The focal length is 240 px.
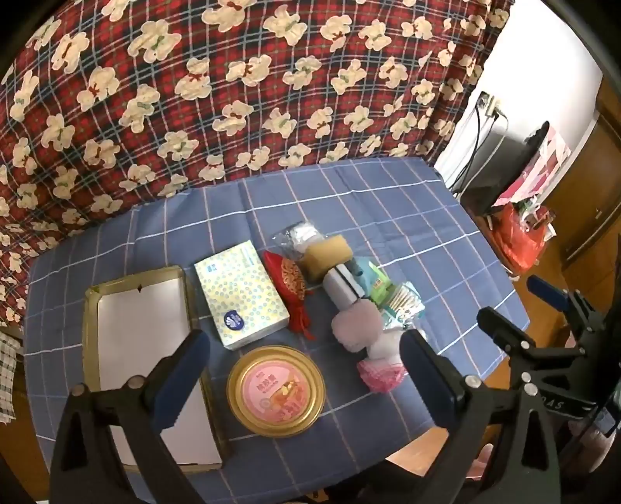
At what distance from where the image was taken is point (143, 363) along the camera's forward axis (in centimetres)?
26.8

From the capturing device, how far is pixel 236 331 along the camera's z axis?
0.274 metres

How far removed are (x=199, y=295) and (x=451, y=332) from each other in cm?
43.4

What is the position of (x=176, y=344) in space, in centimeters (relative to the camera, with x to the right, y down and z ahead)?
(-18.3, 11.5, 29.3)

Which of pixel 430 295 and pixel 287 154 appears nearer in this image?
pixel 430 295

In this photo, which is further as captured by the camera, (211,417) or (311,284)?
(311,284)

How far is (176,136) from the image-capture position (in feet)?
1.056

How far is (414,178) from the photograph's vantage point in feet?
1.831

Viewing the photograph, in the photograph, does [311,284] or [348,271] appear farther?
[311,284]

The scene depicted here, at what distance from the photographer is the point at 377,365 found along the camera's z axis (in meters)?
0.279

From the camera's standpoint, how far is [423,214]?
1.617 ft

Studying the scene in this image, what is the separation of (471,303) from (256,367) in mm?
418

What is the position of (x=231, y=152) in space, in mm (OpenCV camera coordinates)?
(-143, -224, 420)

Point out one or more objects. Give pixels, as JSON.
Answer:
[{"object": "tray", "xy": [91, 306]}]

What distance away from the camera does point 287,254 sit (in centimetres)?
39.4

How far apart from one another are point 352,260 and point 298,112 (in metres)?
0.310

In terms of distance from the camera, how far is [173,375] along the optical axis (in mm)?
74

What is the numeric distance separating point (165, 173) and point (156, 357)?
0.333m
